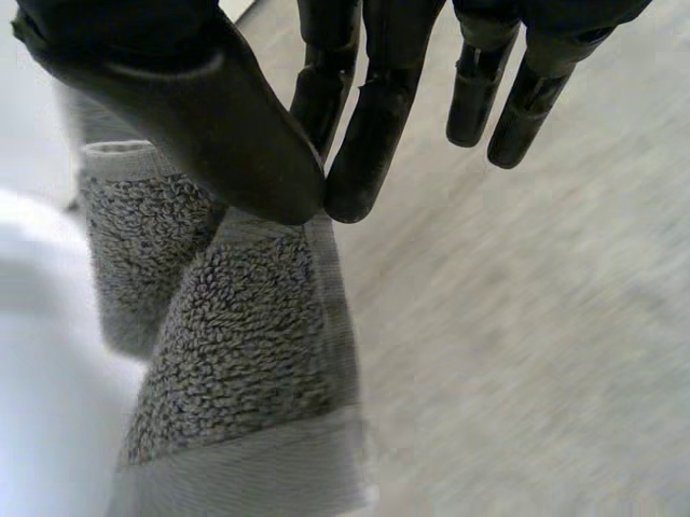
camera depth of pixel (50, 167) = 792 mm
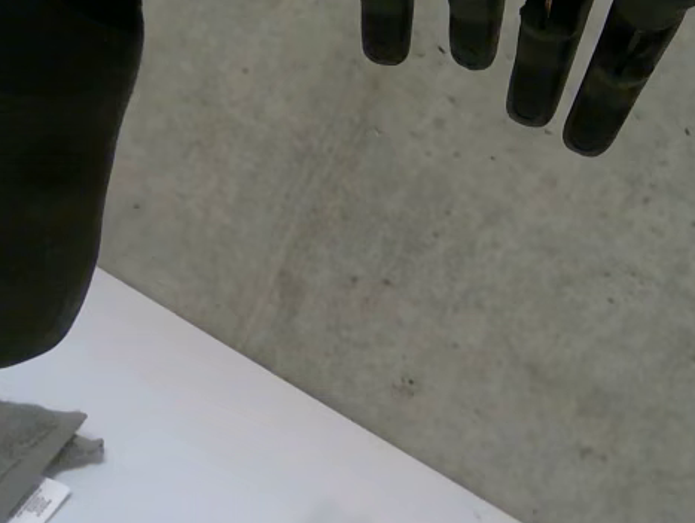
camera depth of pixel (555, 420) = 619 mm
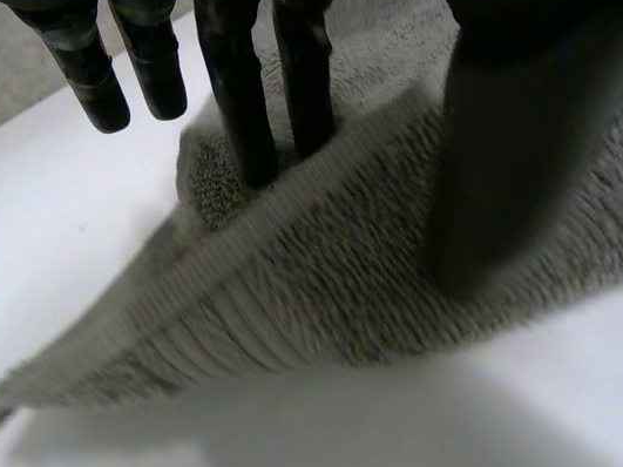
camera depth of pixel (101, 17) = 527 mm
